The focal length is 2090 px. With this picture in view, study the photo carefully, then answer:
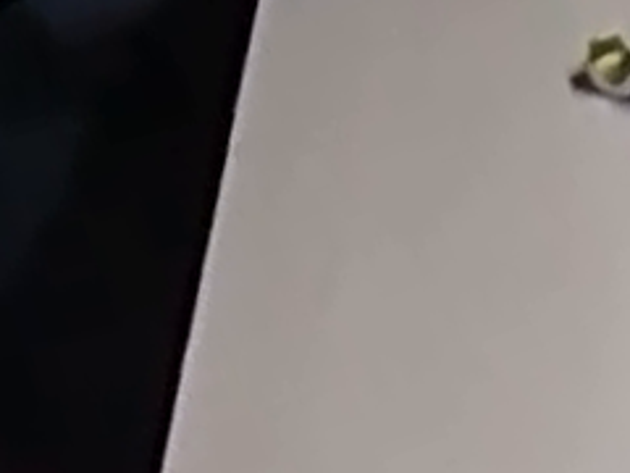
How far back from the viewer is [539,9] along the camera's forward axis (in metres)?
0.836

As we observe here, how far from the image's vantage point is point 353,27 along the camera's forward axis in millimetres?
830

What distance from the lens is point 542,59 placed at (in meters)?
0.795

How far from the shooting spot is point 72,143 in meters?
1.059

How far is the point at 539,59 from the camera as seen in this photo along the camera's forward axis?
79.8 centimetres

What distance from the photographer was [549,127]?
0.771m

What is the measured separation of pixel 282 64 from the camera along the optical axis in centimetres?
81.7
